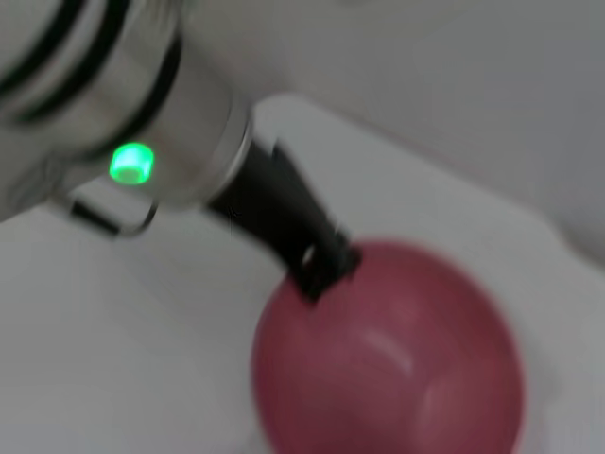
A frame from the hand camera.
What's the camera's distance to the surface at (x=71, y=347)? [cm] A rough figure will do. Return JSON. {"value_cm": 45}
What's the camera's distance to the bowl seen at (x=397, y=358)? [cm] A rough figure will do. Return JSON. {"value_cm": 42}
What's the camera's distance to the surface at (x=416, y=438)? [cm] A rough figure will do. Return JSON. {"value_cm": 38}
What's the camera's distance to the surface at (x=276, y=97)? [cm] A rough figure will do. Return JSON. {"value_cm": 72}
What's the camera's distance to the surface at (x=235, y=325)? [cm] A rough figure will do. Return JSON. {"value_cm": 46}
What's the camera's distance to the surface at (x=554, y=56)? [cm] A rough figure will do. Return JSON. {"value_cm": 44}
